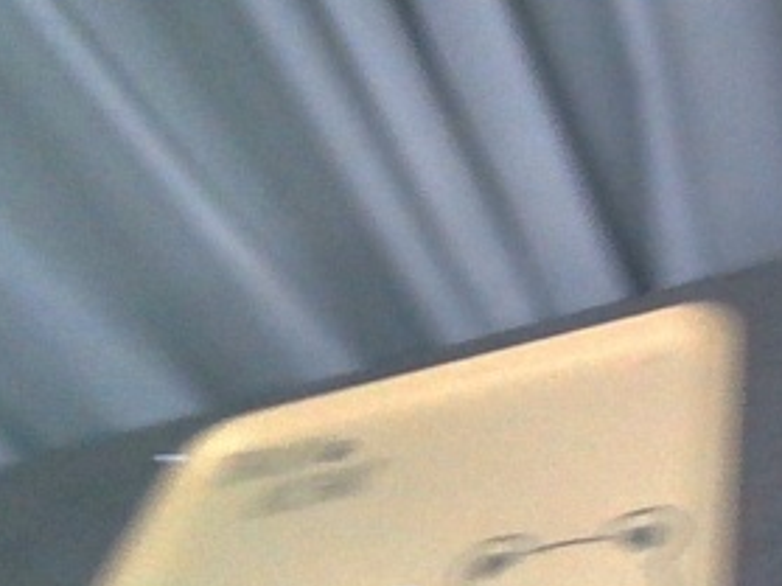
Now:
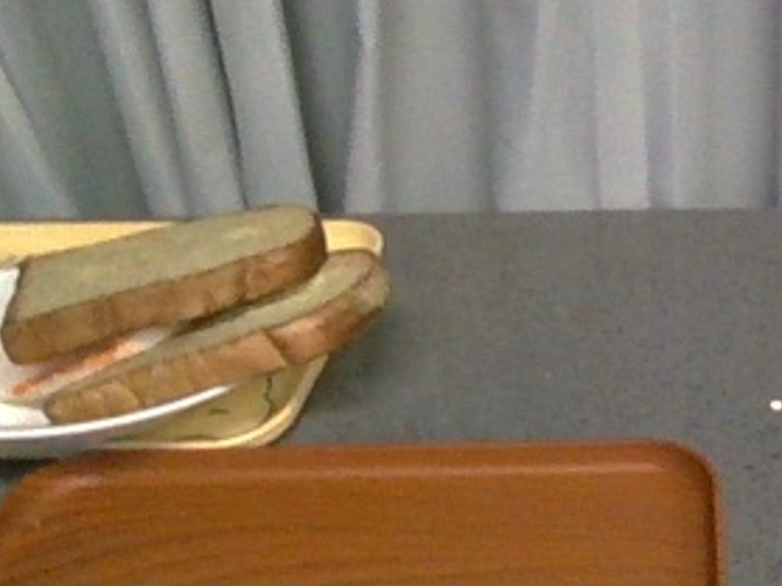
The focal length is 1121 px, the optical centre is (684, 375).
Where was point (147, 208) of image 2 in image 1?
[424, 337]
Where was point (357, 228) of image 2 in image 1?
[686, 306]
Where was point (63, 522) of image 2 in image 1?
out of view
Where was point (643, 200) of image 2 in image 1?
out of view
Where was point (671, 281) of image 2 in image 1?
out of view
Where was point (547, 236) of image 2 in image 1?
out of view
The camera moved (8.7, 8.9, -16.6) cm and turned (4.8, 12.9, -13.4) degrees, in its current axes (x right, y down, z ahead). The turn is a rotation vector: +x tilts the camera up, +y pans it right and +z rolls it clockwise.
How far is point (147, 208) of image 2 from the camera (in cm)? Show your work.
In image 1: (424, 337)
Lens distortion: small
Corrected for the turn = (424, 337) rotated by (-4.8, -12.9, 13.4) degrees = (148, 336)
Parallax in y = 336 − 208 = 128 px
Pixels from centre = 336 − 375 = -39 px
Depth = (focal length × move down − pixels from centre × move ahead) / parallax = (1121 × 8.9 − (-39) × (-16.6)) / 128 = (9976.9 − 647.4) / 128 = 9329.5 / 128 = 72.9 cm
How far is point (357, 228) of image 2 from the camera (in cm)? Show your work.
In image 1: (686, 306)
Lens distortion: small
Corrected for the turn = (686, 306) rotated by (-4.8, -12.9, 13.4) degrees = (437, 371)
Parallax in y = 371 − 228 = 143 px
Pixels from centre = 371 − 375 = -4 px
Depth = (focal length × move down − pixels from centre × move ahead) / parallax = (1121 × 8.9 − (-4) × (-16.6)) / 143 = (9976.9 − 66.4) / 143 = 9910.5 / 143 = 69.3 cm
